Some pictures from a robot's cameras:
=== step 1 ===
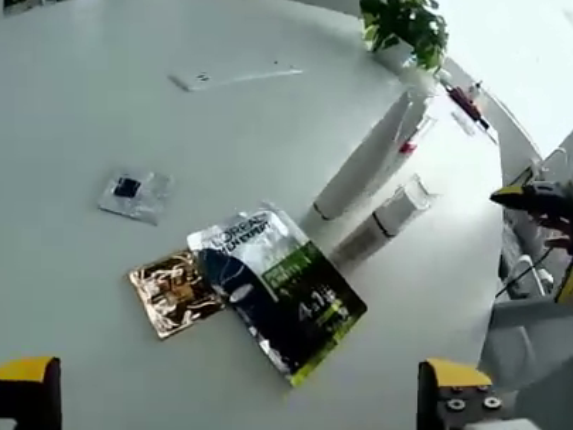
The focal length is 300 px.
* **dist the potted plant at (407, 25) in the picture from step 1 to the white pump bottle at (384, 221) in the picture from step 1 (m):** 0.923
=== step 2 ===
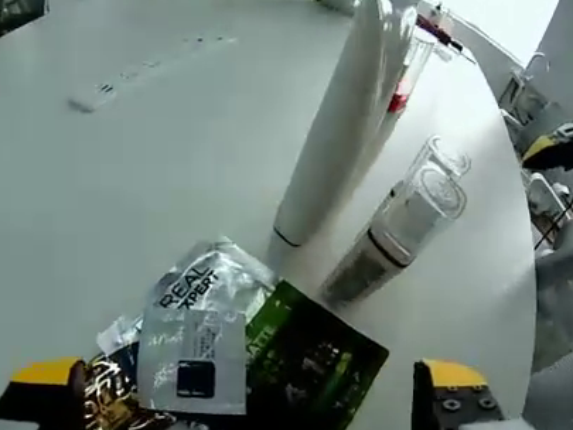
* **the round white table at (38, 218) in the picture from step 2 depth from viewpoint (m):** 0.179
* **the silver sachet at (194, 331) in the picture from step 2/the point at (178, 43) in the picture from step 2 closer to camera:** silver sachet at (194, 331) in the picture from step 2
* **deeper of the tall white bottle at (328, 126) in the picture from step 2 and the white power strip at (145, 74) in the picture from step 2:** white power strip
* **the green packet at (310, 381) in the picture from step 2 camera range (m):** 0.164
